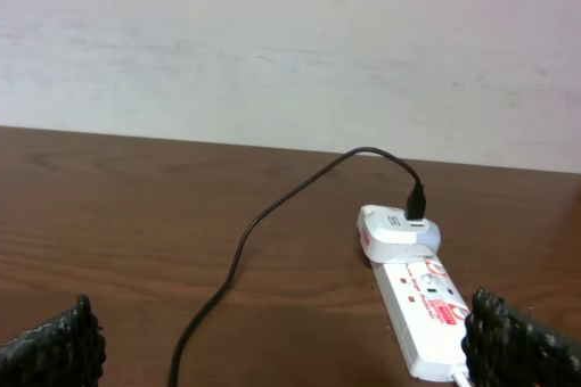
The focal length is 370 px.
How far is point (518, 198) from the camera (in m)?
0.543
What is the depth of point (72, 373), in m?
0.083
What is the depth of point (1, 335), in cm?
28.4
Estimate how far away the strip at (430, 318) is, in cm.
32.2
